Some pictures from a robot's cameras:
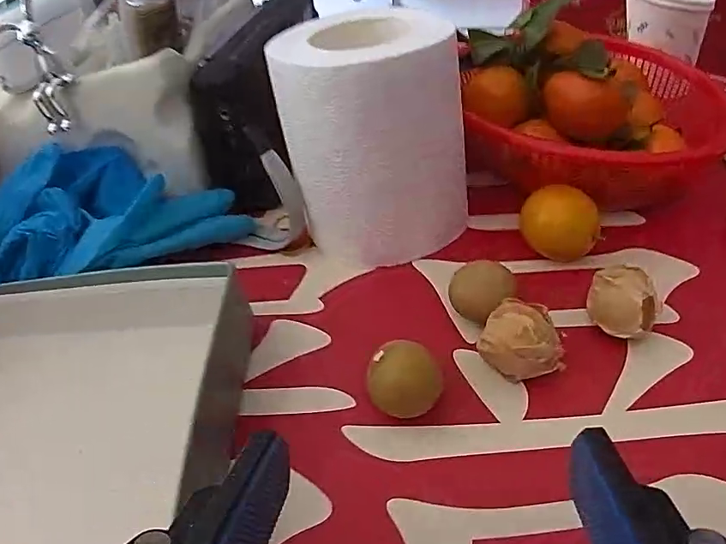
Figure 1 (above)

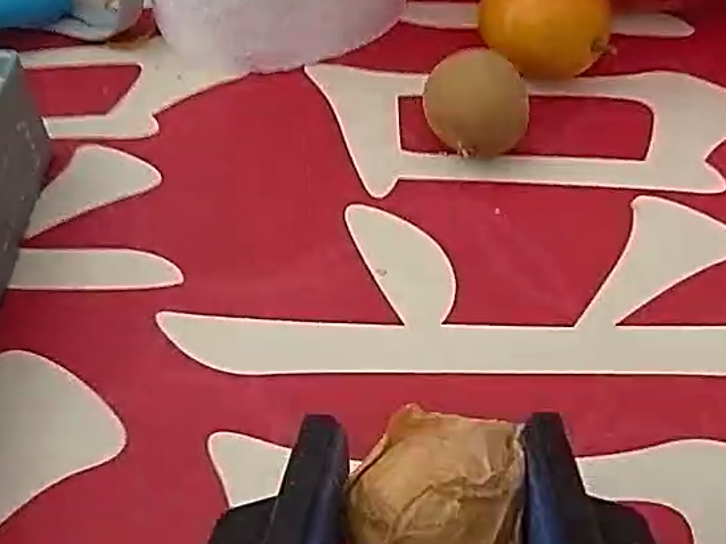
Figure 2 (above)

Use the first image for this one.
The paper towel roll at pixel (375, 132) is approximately 2.9 inches in width.
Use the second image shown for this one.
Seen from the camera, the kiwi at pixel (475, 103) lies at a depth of 7.8 inches.
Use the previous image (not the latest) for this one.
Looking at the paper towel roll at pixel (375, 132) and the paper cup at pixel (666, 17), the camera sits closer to the paper towel roll.
